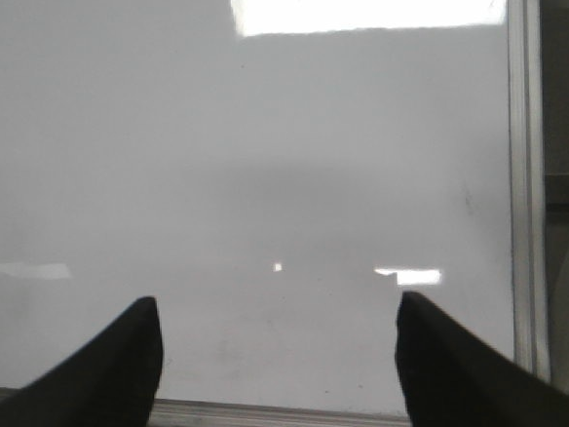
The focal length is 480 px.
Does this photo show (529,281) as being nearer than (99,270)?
Yes

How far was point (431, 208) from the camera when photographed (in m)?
0.31

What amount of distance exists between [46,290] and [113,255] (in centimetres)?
5.4

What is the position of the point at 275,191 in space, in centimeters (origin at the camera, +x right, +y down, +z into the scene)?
(-0.6, -1.5, 32.3)

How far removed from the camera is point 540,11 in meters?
0.31

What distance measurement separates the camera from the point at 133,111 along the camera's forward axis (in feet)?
1.10

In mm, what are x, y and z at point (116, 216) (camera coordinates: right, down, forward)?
(-118, 2, 335)

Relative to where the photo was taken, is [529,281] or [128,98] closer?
[529,281]

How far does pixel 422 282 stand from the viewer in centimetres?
31.1

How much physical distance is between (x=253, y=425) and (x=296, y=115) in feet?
0.67

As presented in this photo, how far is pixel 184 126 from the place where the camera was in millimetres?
331

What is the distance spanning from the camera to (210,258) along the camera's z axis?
32.7cm

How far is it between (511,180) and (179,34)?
243 millimetres

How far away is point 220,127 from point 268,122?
33mm

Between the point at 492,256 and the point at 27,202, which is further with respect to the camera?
the point at 27,202

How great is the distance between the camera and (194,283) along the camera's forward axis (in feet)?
1.07

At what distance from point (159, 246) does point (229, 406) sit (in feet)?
0.38

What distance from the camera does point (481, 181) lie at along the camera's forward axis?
12.13 inches

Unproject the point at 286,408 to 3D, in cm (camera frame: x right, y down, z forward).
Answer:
(0.2, 12.6, 31.5)

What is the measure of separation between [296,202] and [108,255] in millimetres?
137

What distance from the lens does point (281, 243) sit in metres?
0.32
